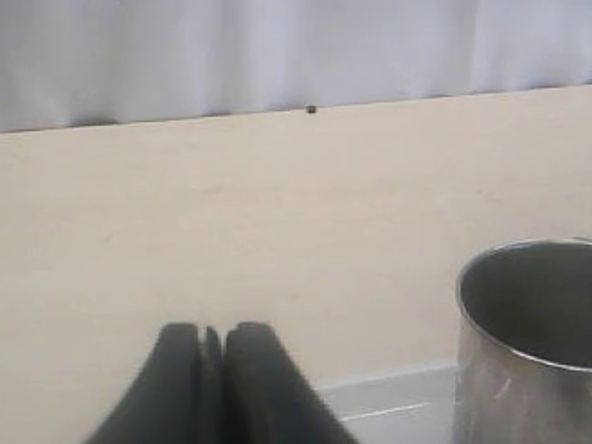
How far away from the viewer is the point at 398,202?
0.565 meters

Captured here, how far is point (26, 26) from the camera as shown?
0.631m

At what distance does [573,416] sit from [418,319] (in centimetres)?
14.5

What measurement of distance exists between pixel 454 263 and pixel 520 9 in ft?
0.850

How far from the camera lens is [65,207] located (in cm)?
57.4

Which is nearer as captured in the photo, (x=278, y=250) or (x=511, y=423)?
(x=511, y=423)

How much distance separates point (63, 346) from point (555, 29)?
0.443 meters

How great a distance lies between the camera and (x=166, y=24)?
64.3cm

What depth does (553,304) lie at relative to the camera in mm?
379

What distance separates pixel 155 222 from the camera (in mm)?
553

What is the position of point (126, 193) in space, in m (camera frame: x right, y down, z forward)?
(-0.114, -0.019, 0.588)

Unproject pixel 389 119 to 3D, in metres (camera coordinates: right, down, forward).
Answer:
(0.070, -0.077, 0.672)

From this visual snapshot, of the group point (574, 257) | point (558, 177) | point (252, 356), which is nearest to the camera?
point (252, 356)

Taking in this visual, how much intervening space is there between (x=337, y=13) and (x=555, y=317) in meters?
0.344

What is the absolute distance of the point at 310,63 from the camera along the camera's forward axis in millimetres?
673

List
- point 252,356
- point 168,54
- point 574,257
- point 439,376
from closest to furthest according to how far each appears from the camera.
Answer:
point 252,356, point 574,257, point 439,376, point 168,54

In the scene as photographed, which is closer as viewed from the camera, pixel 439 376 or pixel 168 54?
pixel 439 376

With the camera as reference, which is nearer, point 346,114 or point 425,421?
point 425,421

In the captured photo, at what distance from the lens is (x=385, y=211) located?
55.4 centimetres

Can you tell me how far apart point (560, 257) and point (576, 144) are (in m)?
0.273

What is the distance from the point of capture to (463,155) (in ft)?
2.018

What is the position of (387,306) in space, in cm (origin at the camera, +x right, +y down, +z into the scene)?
(4.8, 4.4, 46.9)

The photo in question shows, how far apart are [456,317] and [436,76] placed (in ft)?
0.932
